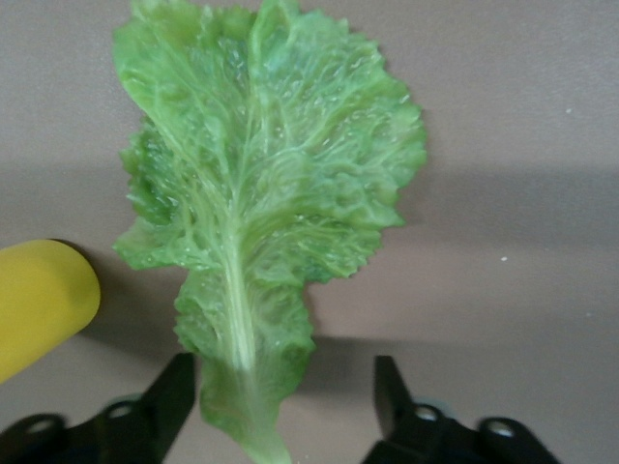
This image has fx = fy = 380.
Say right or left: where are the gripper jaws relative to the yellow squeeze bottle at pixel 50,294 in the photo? Right
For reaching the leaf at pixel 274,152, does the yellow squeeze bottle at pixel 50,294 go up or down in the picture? Up
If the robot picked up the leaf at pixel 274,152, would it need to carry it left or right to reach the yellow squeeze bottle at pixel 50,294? Left
